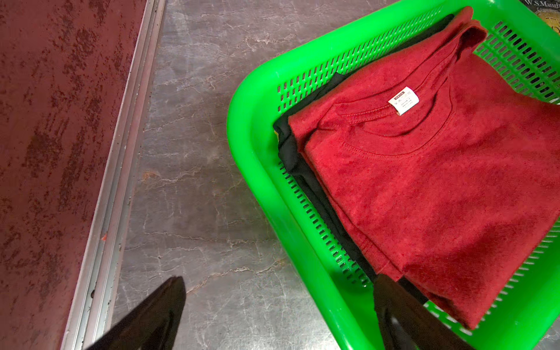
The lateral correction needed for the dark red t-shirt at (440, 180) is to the right.
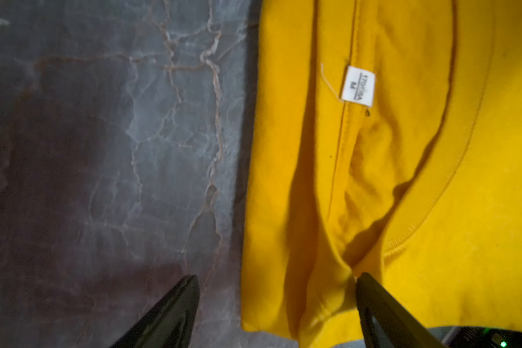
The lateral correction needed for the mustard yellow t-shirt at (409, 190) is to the right.
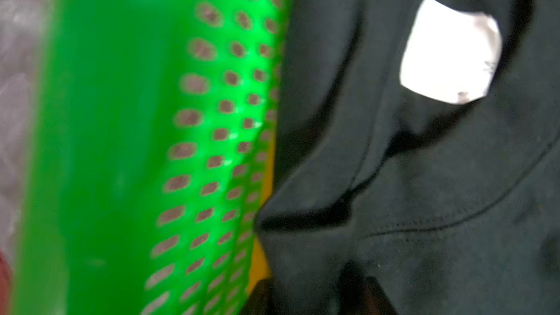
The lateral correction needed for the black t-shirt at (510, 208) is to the right.
